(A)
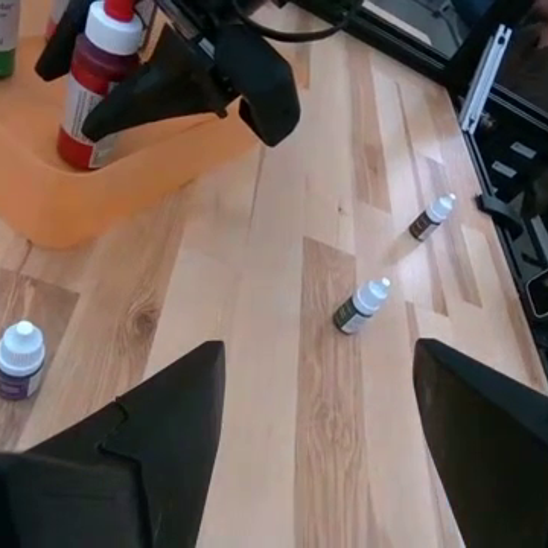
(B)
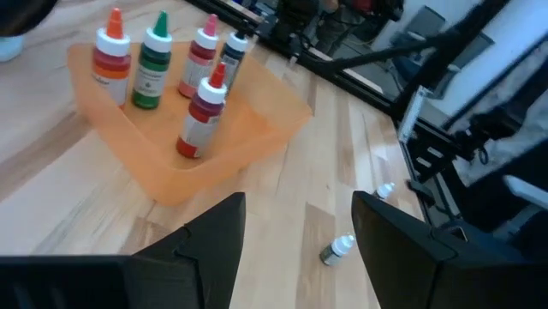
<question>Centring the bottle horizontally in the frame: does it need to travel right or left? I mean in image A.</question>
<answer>left</answer>
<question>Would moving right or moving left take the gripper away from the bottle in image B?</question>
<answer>right</answer>
